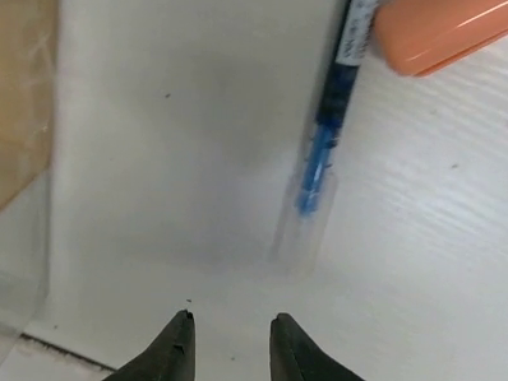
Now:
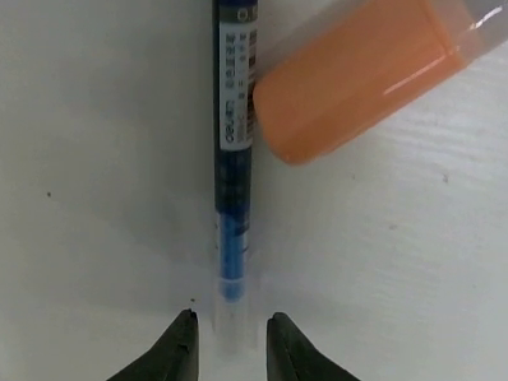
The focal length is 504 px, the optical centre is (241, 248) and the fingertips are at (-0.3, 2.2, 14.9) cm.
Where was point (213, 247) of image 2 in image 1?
[300, 162]
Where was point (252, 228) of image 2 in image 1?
[337, 149]
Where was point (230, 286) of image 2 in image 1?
[307, 198]
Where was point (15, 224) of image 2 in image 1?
[127, 121]
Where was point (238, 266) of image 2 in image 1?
[319, 180]
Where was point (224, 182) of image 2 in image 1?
[330, 95]
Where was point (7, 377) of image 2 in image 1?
[60, 289]
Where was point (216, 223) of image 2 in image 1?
[311, 137]
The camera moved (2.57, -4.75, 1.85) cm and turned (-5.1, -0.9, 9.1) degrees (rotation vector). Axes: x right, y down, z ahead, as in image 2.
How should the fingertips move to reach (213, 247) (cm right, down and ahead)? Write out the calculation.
Same point in image 1: (300, 162)
Lens distortion: small
Without the rotation = (300, 162) rotated by (5.1, 0.9, -9.1) degrees = (291, 106)
Disparity in y = 106 - 247 = -141 px
Pixels from centre = 106 - 248 = -142 px
Depth = (focal length * move down - pixels from centre * move ahead) / disparity = (504 * (-4.75) - (-142) * 1.85) / (-141) = (-2394 - (-262.7)) / (-141) = -2131.3 / (-141) = 15.1 cm
Right of the camera = (x - centre x) * depth / focal length = (213 - 241) * 15.1 / 504 = -0.8 cm
Down from the camera = (y - centre y) * depth / focal length = (247 - 248) * 15.1 / 504 = 0.0 cm
Offset = (right, down, depth) - fingertips = (-0.8, 0.0, 15.1) - (-0.3, 2.2, 14.9) = (-0.5, -2.2, 0.2) cm
Would the fingertips close on that exact spot? no
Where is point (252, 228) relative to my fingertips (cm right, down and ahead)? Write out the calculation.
Same point in image 1: (337, 149)
Lens distortion: small
Without the rotation = (337, 149) rotated by (5.1, 0.9, -9.1) degrees = (327, 86)
Disparity in y = 86 - 228 = -142 px
Pixels from centre = 86 - 248 = -162 px
Depth = (focal length * move down - pixels from centre * move ahead) / disparity = (504 * (-4.75) - (-162) * 1.85) / (-142) = (-2394 - (-299.7)) / (-142) = -2094.3 / (-142) = 14.7 cm
Right of the camera = (x - centre x) * depth / focal length = (252 - 241) * 14.7 / 504 = 0.3 cm
Down from the camera = (y - centre y) * depth / focal length = (228 - 248) * 14.7 / 504 = -0.6 cm
Offset = (right, down, depth) - fingertips = (0.3, -0.6, 14.7) - (-0.3, 2.2, 14.9) = (0.6, -2.8, -0.2) cm
Would the fingertips close on that exact spot? no
